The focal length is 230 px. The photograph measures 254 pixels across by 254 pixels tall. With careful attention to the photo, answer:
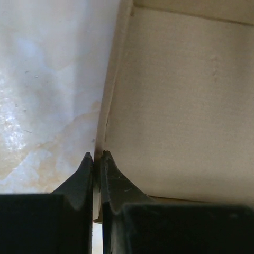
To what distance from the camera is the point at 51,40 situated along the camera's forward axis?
0.434 feet

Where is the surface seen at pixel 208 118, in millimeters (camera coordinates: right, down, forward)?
(58, -6, 173)

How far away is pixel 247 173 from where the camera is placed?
0.643 ft

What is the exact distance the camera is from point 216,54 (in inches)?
6.19

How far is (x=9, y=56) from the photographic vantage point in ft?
0.430

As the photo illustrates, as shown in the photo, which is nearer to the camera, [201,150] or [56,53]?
[56,53]

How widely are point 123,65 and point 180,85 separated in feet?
0.136

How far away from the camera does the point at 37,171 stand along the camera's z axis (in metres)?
0.162

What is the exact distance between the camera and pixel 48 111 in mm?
147

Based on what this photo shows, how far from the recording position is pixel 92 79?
14.4cm

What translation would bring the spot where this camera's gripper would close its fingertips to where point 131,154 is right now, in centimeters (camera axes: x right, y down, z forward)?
(2.1, 0.1, 2.4)

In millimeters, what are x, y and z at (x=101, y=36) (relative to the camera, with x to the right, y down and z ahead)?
(-16, -54, 136)

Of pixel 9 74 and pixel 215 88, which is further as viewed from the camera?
pixel 215 88

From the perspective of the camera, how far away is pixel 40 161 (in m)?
0.159

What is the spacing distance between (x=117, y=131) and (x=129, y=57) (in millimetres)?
51

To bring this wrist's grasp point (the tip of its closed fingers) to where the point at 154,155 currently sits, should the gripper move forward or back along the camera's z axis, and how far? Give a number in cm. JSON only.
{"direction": "forward", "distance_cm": 2.9}

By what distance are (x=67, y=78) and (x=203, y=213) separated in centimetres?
12.6

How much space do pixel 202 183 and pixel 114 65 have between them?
0.387 feet

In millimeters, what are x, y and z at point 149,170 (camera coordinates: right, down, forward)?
(16, 34, 180)

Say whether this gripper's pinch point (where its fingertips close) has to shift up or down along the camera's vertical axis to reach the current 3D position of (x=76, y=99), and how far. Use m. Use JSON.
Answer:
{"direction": "up", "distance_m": 0.038}

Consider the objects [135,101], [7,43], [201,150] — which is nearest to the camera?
[7,43]

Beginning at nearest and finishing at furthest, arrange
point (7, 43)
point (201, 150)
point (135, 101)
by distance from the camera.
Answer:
point (7, 43)
point (135, 101)
point (201, 150)

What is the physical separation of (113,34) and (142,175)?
10.5 centimetres

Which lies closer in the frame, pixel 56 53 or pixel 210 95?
pixel 56 53

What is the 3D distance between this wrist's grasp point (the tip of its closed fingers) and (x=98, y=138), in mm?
15

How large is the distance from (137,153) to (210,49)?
0.282 ft

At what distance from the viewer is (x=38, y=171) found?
0.531 ft
